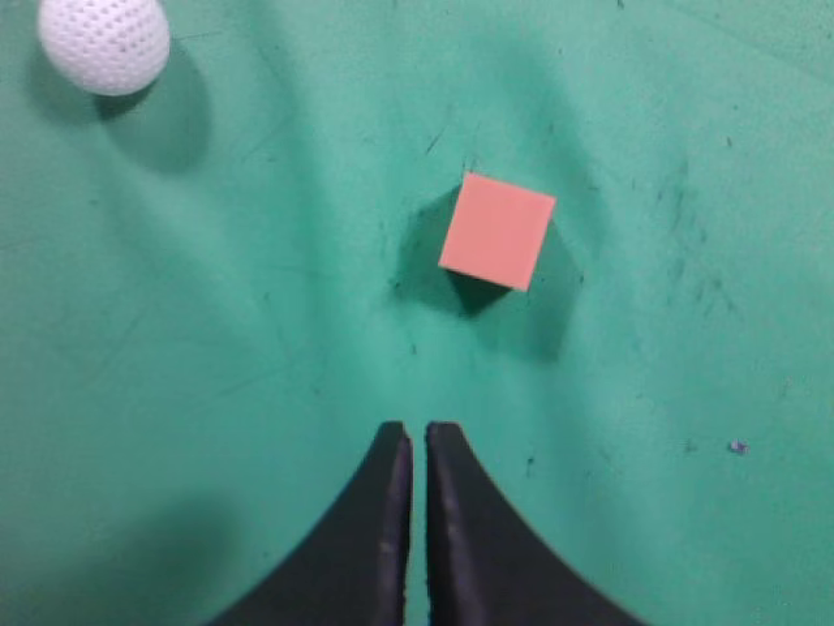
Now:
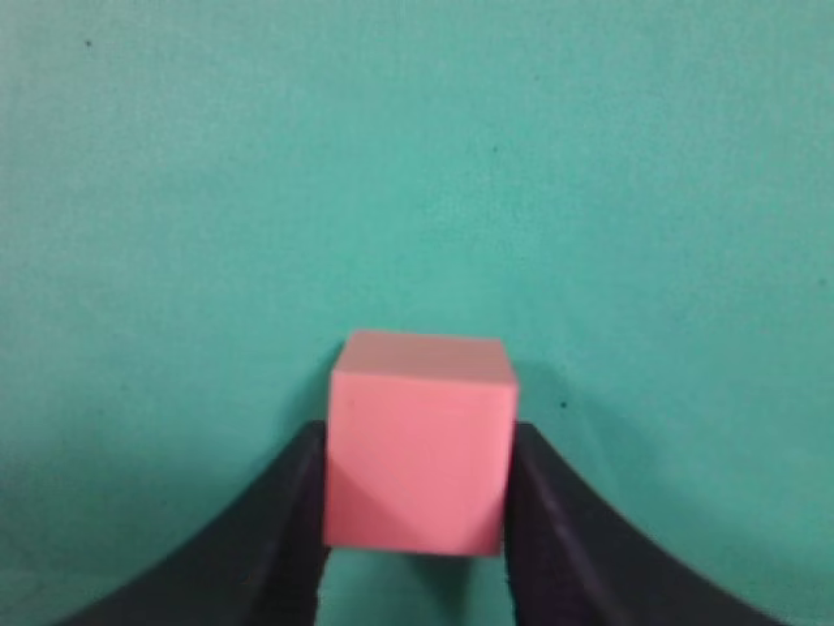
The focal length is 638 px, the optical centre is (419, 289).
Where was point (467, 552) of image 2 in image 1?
moved
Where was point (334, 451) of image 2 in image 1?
moved
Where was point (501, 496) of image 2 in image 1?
moved
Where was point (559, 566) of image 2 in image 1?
on the gripper
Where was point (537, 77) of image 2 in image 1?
out of view
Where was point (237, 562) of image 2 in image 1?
on the gripper
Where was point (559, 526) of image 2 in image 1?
on the gripper
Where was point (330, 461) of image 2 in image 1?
moved
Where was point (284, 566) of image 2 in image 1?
on the gripper
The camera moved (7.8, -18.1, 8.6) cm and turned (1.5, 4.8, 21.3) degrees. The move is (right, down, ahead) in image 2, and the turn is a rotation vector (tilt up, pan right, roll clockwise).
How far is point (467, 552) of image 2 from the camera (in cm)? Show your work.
Same point in image 1: it moved, so can't triangulate
Depth by eye ~ 11.0 cm
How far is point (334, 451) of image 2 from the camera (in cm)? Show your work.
Same point in image 1: it moved, so can't triangulate
Depth by eye ~ 10.7 cm
